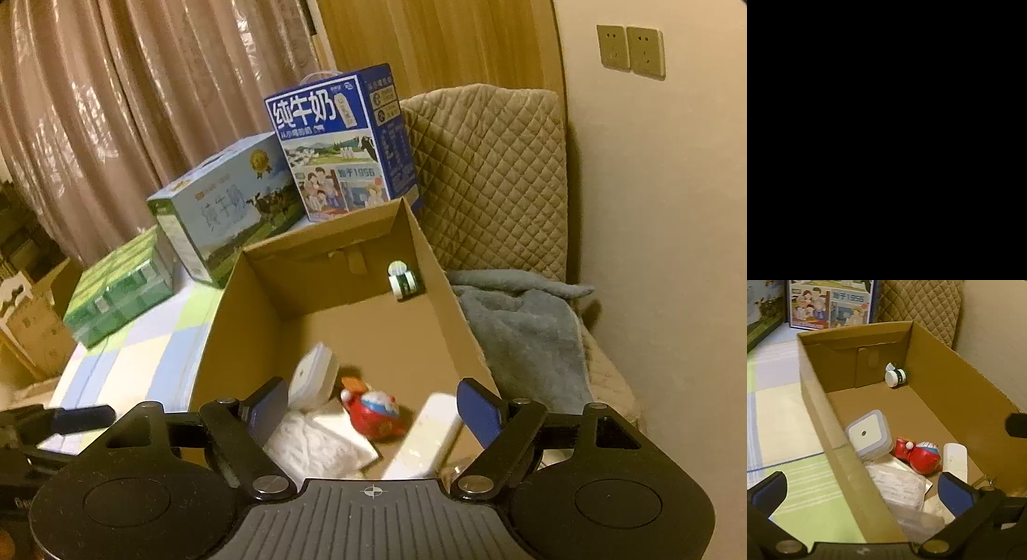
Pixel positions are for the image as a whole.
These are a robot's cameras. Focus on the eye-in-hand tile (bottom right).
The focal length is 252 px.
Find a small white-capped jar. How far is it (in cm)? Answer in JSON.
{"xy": [894, 374], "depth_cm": 46.7}
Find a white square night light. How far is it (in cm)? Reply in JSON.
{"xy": [867, 437], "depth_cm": 33.7}
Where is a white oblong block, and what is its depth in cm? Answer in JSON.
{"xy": [955, 460], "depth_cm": 35.2}
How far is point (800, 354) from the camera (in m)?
0.35
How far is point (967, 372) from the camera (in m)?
0.34
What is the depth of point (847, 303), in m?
0.56
